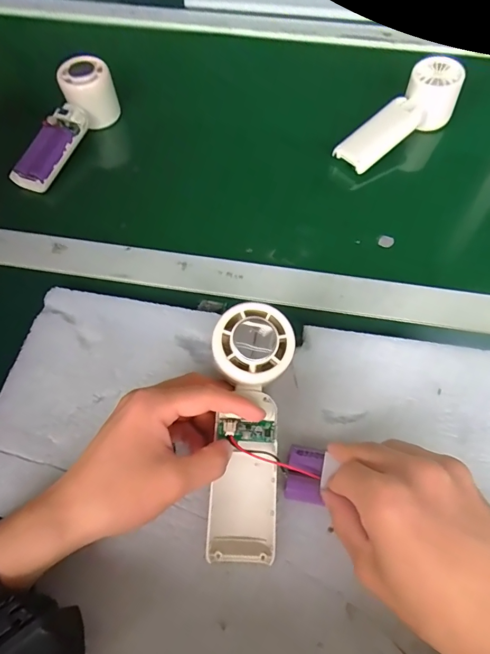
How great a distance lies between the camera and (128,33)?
0.52m

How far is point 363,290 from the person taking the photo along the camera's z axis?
372mm

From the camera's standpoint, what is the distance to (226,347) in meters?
0.28

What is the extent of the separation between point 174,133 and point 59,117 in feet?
0.60

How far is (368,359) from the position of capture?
0.33 m

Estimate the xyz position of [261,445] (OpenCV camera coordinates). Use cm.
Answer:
(1.1, 8.1, 28.1)

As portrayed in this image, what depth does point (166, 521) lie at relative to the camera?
0.900ft

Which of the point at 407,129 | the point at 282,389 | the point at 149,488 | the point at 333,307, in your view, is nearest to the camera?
the point at 149,488

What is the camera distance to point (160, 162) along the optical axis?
0.61 metres

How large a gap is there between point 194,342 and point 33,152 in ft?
0.92

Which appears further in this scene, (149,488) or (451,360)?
(451,360)

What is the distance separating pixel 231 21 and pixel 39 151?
0.35 metres

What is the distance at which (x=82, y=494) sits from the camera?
0.22 metres

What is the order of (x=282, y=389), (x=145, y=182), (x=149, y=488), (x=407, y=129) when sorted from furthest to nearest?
(x=145, y=182)
(x=407, y=129)
(x=282, y=389)
(x=149, y=488)

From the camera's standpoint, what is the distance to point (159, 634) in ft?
0.81

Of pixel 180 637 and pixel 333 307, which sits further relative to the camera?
pixel 333 307

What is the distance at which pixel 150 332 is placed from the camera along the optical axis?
34.6 centimetres

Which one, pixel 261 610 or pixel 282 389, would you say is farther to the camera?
pixel 282 389

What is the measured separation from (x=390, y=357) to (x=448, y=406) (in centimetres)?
5.4

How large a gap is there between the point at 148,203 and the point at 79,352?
1.157ft

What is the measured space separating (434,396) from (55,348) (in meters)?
0.30

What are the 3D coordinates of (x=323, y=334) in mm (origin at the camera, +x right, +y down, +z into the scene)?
(65, 6, 344)

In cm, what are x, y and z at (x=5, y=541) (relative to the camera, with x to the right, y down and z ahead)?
(-12.8, 11.5, 22.1)
